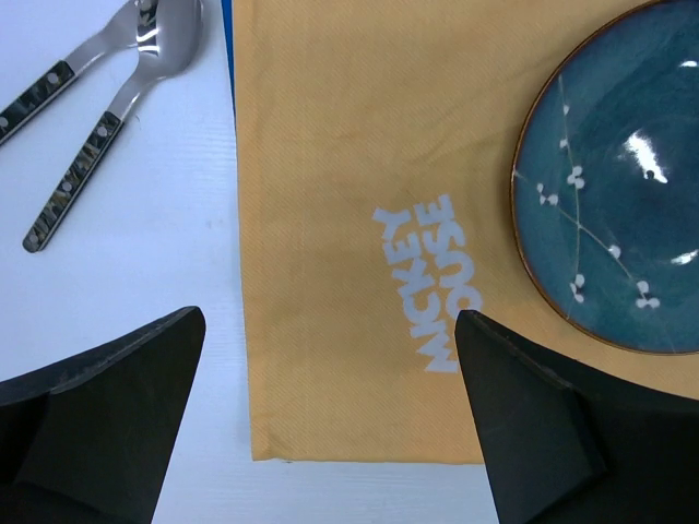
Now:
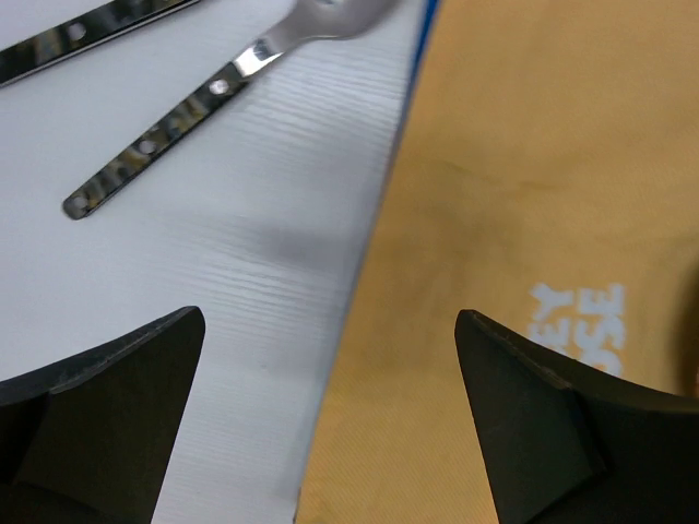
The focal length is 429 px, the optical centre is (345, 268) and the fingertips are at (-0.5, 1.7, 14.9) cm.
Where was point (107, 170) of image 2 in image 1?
[45, 211]
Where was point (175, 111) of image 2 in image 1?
[78, 157]
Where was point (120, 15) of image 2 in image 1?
[27, 103]
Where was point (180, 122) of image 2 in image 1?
[84, 163]
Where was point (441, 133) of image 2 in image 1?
[267, 118]
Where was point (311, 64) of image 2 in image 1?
[163, 99]
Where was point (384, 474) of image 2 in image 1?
[315, 401]
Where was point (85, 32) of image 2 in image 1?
[7, 121]
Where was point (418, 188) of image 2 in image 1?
[262, 163]
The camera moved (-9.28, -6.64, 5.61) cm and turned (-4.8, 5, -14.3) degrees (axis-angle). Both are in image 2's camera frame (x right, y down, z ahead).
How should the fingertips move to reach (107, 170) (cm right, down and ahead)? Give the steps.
Match in image 1: (45, 211)
Lens distortion: small
Without the rotation = (45, 211) rotated by (4.8, -5, 14.3) degrees = (9, 85)
Disparity in x = 9 − 107 = -98 px
Pixels from centre = 9 − 345 = -336 px
Depth = (focal length × move right − pixels from centre × move ahead) / disparity = (429 × (-9.28) − (-336) × 5.61) / (-98) = (-3981.12 − (-1884.96)) / (-98) = -2096.16 / (-98) = 21.4 cm
Right of the camera ≈ -12.0 cm
Down from the camera ≈ -5.0 cm
Offset = (right, down, depth) − fingertips = (-12.0, -5.0, 21.4) − (-0.5, 1.7, 14.9) = (-11.5, -6.7, 6.5) cm
Is that point where the fingertips would close? no
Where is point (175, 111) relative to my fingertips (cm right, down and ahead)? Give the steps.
Match in image 1: (78, 157)
Lens distortion: small
Without the rotation = (78, 157) rotated by (4.8, -5, 14.3) degrees = (58, 36)
Disparity in x = 58 − 175 = -117 px
Pixels from centre = 58 − 345 = -287 px
Depth = (focal length × move right − pixels from centre × move ahead) / disparity = (429 × (-9.28) − (-287) × 5.61) / (-117) = (-3981.12 − (-1610.07)) / (-117) = -2371.05 / (-117) = 20.3 cm
Right of the camera = (x − centre x) × depth / focal length = (175 − 345) × 20.3 / 429 = -8.0 cm
Down from the camera = (y − centre y) × depth / focal length = (111 − 268) × 20.3 / 429 = -7.4 cm
Offset = (right, down, depth) − fingertips = (-8.0, -7.4, 20.3) − (-0.5, 1.7, 14.9) = (-7.5, -9.1, 5.4) cm
Is that point where the fingertips would close? no
